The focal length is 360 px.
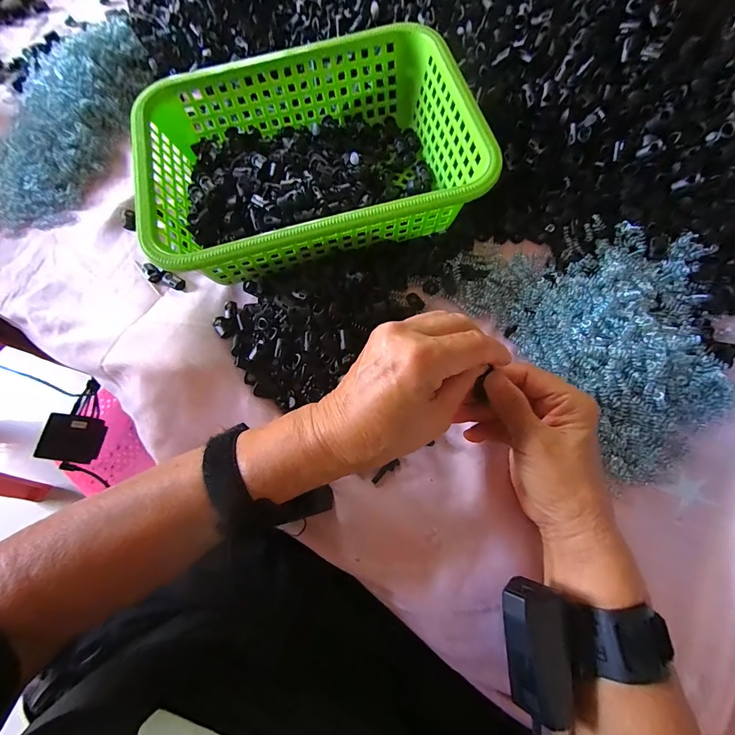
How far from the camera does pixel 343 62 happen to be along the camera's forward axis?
36.4cm

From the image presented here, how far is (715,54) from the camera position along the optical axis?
302mm

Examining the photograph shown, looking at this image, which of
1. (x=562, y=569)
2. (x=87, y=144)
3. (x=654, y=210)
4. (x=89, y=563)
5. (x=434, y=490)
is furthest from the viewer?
(x=87, y=144)

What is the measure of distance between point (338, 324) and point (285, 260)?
0.270 ft

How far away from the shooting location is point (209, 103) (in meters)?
0.367

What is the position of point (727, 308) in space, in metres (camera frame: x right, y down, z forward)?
(0.327, -0.053, 0.330)

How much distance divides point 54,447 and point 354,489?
586 millimetres

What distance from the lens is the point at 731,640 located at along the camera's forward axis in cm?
24.5

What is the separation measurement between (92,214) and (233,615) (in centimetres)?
44.1

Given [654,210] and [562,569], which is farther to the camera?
[654,210]

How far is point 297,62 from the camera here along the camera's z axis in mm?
354

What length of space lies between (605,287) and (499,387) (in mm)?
156

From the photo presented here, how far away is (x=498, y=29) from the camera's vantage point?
1.106 feet

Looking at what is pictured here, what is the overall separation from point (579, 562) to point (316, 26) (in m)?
0.573

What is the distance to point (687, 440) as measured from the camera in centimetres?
29.7

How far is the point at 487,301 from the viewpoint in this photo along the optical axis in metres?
0.343

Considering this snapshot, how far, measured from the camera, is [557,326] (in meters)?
0.319

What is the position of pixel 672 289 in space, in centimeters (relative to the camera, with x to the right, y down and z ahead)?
(27.3, -7.0, 32.6)

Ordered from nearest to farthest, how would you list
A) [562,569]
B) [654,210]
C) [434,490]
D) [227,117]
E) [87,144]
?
[562,569] < [434,490] < [654,210] < [227,117] < [87,144]

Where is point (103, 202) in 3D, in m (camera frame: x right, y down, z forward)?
(-0.301, -0.188, 0.415)

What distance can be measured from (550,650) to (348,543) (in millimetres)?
142

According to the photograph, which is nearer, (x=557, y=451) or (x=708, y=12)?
(x=557, y=451)

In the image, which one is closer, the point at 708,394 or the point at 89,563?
the point at 89,563
